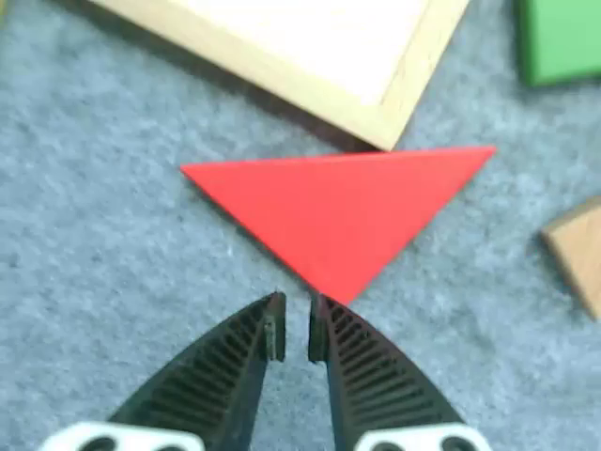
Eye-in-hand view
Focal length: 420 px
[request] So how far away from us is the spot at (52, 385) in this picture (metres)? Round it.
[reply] Around 0.16 metres.
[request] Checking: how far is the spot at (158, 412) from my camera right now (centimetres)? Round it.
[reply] Around 8 centimetres.
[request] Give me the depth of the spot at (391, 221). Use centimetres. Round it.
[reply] Around 13 centimetres.
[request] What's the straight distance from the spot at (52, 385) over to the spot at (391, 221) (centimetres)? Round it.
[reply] Around 14 centimetres.
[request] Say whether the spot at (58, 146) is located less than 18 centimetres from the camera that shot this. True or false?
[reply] True.
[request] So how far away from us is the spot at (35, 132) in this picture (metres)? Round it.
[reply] Around 0.14 metres.
